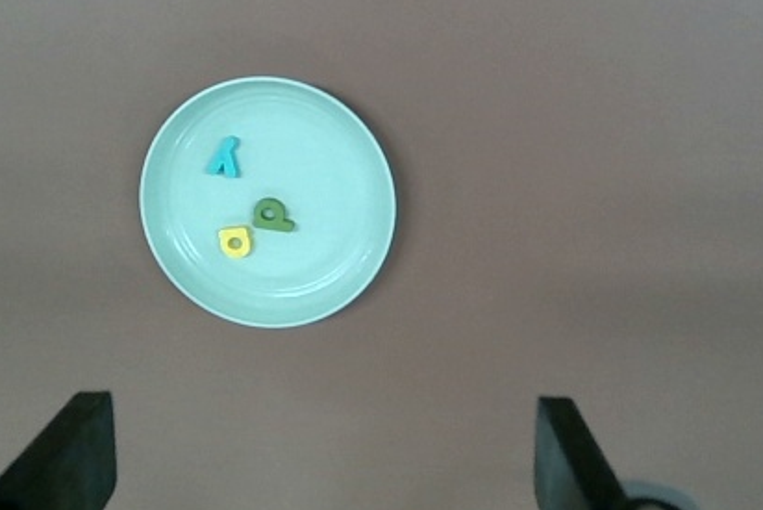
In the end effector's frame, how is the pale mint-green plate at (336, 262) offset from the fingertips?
0.8 in to the left; 3.0 in down; 15.9 in forward
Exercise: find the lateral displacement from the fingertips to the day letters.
2.6 in to the left
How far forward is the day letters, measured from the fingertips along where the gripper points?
Roughly 15.9 in
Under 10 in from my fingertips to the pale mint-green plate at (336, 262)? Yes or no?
No
